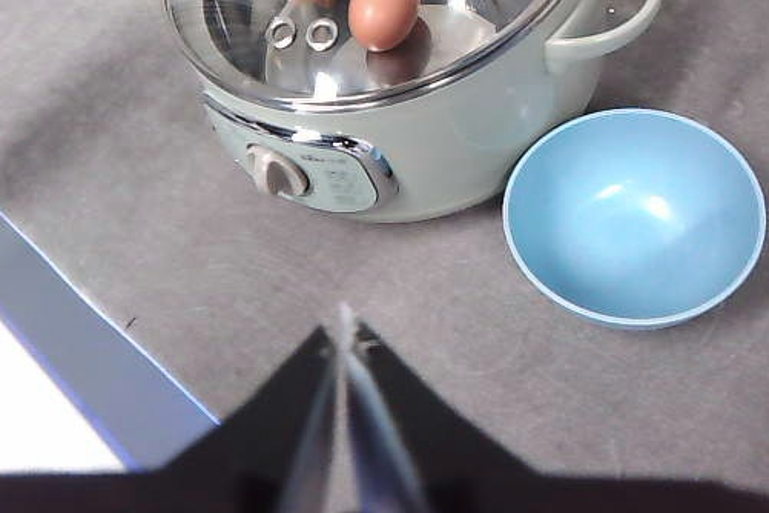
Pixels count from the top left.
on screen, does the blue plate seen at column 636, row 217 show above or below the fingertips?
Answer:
above
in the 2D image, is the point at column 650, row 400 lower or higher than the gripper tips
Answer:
lower
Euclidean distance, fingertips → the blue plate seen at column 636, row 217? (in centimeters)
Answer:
about 30 centimeters
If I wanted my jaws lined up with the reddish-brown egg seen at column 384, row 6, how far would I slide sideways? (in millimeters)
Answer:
right 25 millimeters
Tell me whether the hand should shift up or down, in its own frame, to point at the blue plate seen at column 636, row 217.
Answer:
down
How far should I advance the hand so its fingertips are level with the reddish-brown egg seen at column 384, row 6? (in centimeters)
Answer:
about 31 centimeters
